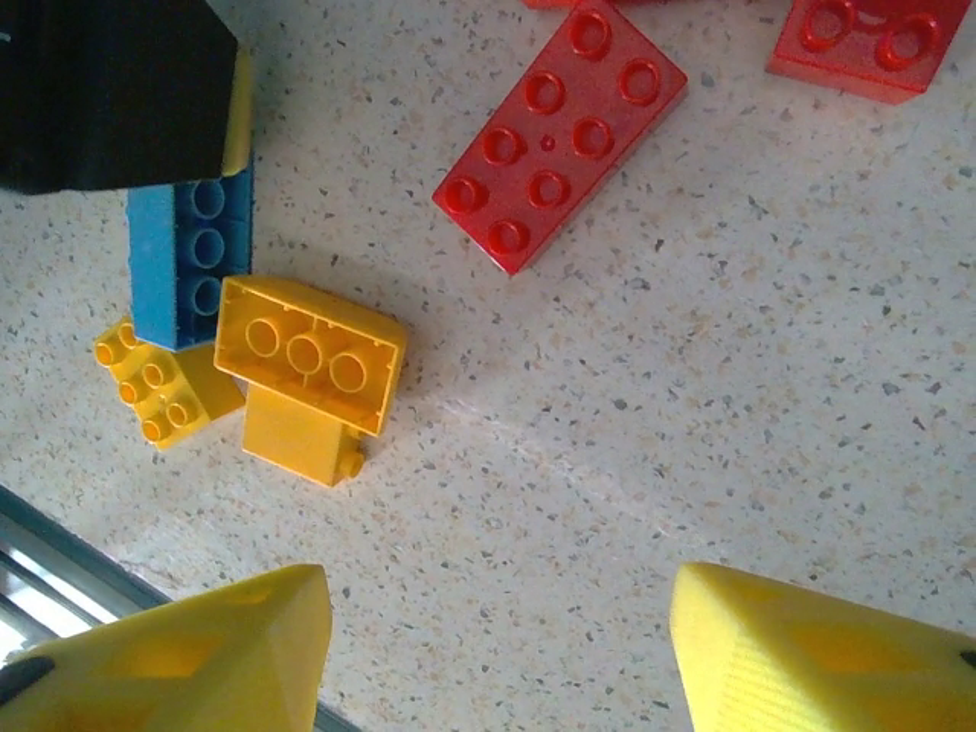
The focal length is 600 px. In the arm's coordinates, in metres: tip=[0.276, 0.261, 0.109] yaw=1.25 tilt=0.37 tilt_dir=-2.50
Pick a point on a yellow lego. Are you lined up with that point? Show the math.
Yellow lego: pixel (310, 354)
Going straight down, the gripper lands at: (595, 407)
Gap right in the picture: about -0.088 m
Gap up in the picture: about 0.016 m
Picture right, in the arm's axes = (cos(yaw), sin(yaw)) = (cos(1.25), sin(1.25)) = (0.315, 0.949)
Picture up, in the arm's axes = (-sin(yaw), cos(yaw)) = (-0.949, 0.315)
Move = gap right * picture right + gap up * picture up = -0.088 * (0.315, 0.949) + 0.016 * (-0.949, 0.315) = (-0.043, -0.078) m
Goal = tip + move = (0.276, 0.261) + (-0.043, -0.078) = (0.233, 0.183) m
Distance to move = sqrt((-0.043)^2 + (-0.078)^2) = 0.089 m
Lined up (within 0.02 m)? 0.089 >= 0.02, so no
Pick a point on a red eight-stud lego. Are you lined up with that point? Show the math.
Red eight-stud lego: pixel (560, 134)
Going straight down, the gripper lands at: (595, 407)
Gap right in the picture: about -0.008 m
Gap up in the picture: about 0.077 m
Picture right, in the arm's axes = (cos(yaw), sin(yaw)) = (cos(1.25), sin(1.25)) = (0.315, 0.949)
Picture up, in the arm's axes = (-sin(yaw), cos(yaw)) = (-0.949, 0.315)
Move = gap right * picture right + gap up * picture up = -0.008 * (0.315, 0.949) + 0.077 * (-0.949, 0.315) = (-0.076, 0.017) m
Goal = tip + move = (0.276, 0.261) + (-0.076, 0.017) = (0.200, 0.278) m
Distance to move = sqrt((-0.076)^2 + 0.017^2) = 0.078 m
Lined up (within 0.02 m)? 0.078 >= 0.02, so no
